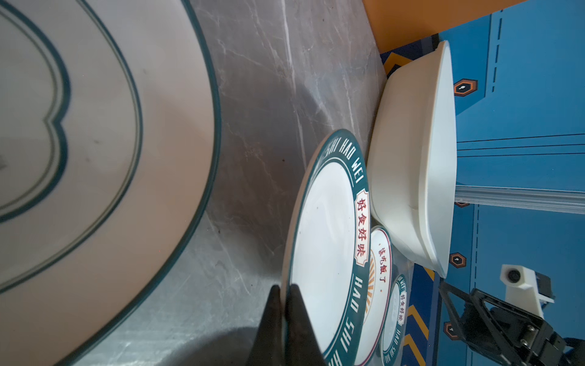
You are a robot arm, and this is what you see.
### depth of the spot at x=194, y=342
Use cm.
13.8

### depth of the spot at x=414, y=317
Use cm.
67.9

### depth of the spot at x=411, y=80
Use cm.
32.2

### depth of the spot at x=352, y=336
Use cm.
17.5

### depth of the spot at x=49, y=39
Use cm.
8.4

